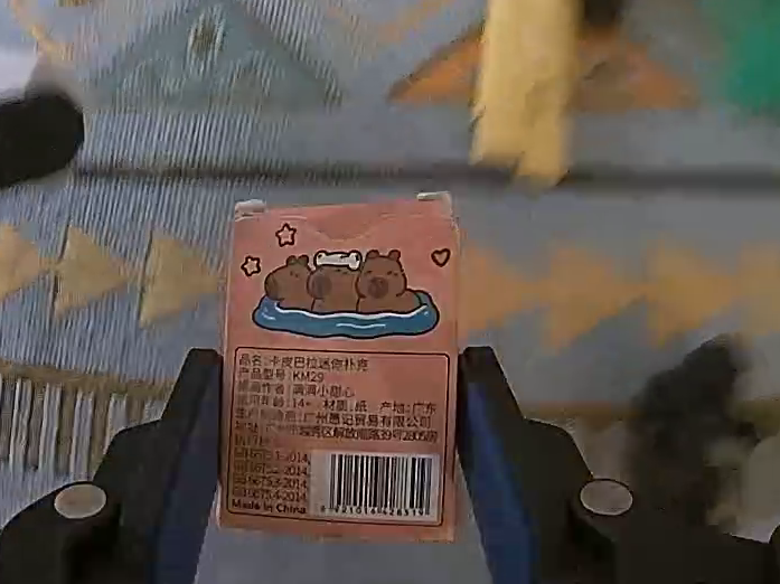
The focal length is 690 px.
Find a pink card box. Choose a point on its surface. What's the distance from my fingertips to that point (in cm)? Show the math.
Where the fingertips would meet: at (337, 383), depth ≈ 12.9 cm
Pink card box: at (342, 367), depth ≈ 11.0 cm
Ahead = object depth - fingertip depth = 11.0 - 12.9 = -1.9 cm
Right of the fingertips ≈ 0.1 cm
Down from the fingertips ≈ -0.8 cm
Straight-line distance = √(ahead² + right² + down²) = √((-1.9)² + 0.1² + (-0.8)²) = 2.1 cm
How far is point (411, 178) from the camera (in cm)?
17.7
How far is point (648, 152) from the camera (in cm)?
16.8
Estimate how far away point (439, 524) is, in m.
0.101
